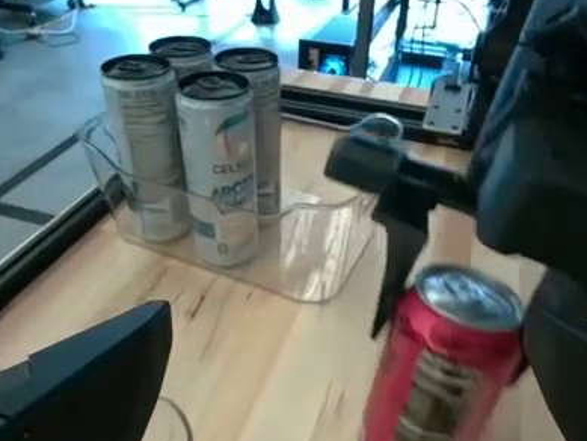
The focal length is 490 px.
### The surface at (190, 333) is how far from the surface at (376, 30) (metres)?
2.141

### What is the depth value of the surface at (133, 43) (metres)?
3.540

### Estimate the true distance between the surface at (133, 43) and the surface at (38, 64). I need it in metres.
0.662

### Quick one: depth of the surface at (376, 30) (metres)?
2.245

### Do you think the surface at (328, 216) or the surface at (249, 127) is closer to the camera?
surface at (249, 127)

### I'd like to know how much farther the surface at (509, 40) is than the surface at (190, 333) from where the camera is. I need it in metres.
0.149

### distance from camera to the surface at (38, 64) (metres)?
3.181

